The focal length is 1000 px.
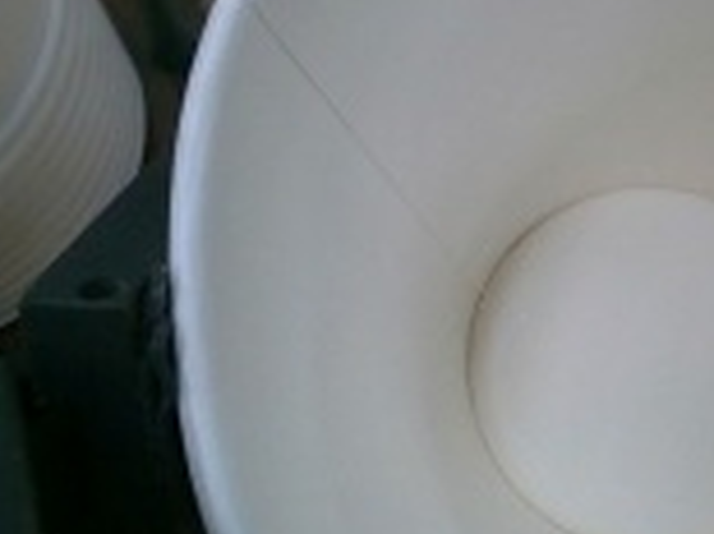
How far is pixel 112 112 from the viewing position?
0.560ft

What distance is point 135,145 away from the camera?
0.610 ft

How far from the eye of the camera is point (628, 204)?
123mm

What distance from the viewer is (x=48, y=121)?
0.486 feet

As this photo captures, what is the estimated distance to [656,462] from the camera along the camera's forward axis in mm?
113

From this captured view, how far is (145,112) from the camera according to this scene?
0.190 m

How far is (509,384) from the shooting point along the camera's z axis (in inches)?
4.78
